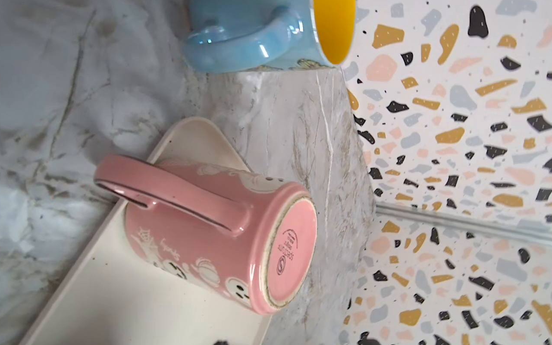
Q1. Between the pink mug located at column 204, row 244 and point column 483, row 94, which is further from where the shot was taken?
A1. point column 483, row 94

Q2. Out of point column 212, row 20 and point column 469, row 174, which one is the farther away?
A2. point column 469, row 174

Q3. Tell me the distance from the viewpoint to point column 288, row 340.
A3. 48.1 cm

Q4. Depth estimate for point column 167, row 67, please.
A4. 24.3 cm

Q5. Tell me the distance between the camera and point column 235, row 301.
A5. 18.4 cm

Q6. Guess how far point column 108, row 202 is from the lens.
A6. 21.6 cm

